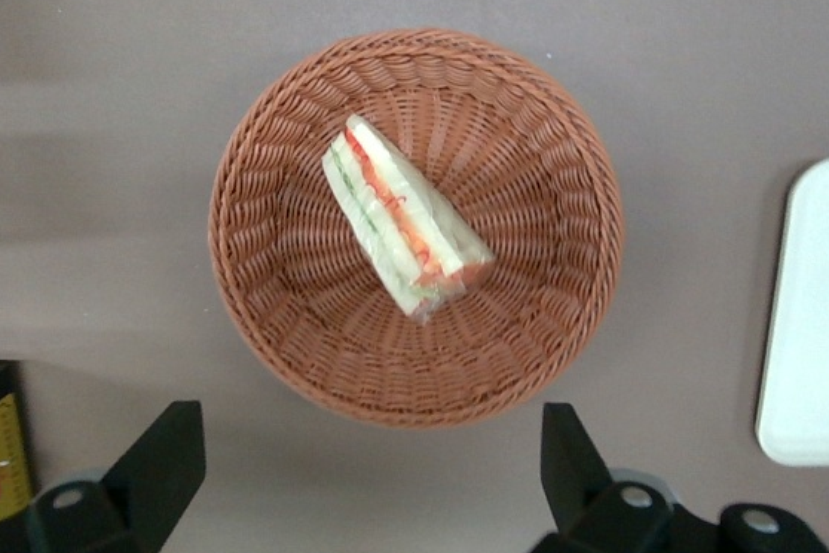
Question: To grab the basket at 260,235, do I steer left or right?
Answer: left

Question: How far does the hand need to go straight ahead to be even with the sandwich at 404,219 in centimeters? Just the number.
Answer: 20

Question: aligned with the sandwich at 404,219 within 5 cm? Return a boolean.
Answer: true

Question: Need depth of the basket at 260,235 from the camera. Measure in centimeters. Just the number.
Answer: 44

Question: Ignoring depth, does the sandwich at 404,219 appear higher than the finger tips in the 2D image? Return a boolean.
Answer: true

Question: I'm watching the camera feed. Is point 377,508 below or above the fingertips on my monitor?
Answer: below

